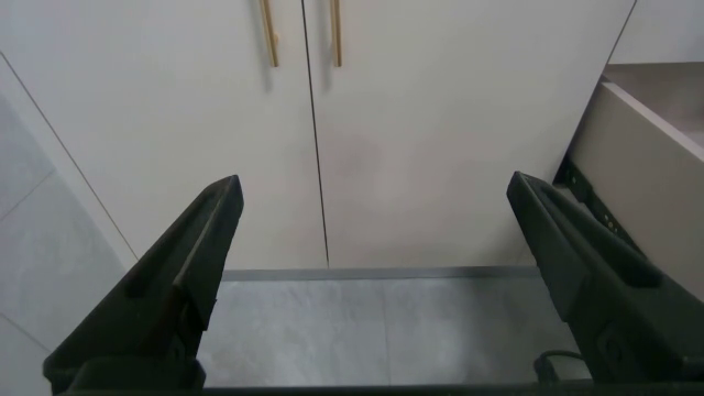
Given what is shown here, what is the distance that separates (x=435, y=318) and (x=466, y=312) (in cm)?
6.7

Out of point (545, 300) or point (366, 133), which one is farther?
point (545, 300)

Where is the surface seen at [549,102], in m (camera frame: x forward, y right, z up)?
(0.432, 0.239, 0.122)

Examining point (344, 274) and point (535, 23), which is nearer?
point (535, 23)

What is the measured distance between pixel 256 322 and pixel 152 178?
14.02 inches

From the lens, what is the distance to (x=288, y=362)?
668 millimetres

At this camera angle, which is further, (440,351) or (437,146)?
(440,351)

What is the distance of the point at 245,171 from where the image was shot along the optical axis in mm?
498

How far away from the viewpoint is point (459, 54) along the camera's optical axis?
393 millimetres

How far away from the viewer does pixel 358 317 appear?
0.716 meters

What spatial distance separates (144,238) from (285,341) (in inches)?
12.53

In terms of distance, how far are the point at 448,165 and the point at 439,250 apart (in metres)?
0.197

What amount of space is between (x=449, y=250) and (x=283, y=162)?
331 mm

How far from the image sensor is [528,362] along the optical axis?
657 mm

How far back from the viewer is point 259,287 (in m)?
0.769

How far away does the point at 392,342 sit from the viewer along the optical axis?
0.683 m

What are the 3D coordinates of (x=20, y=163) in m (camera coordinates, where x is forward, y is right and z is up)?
(0.453, -0.427, 0.052)

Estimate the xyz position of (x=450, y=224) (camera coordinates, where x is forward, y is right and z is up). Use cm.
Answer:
(56.9, 15.6, -3.4)

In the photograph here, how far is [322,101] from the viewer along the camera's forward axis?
42.8 centimetres

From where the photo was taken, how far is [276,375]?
0.656 m

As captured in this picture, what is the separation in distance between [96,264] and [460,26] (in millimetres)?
643
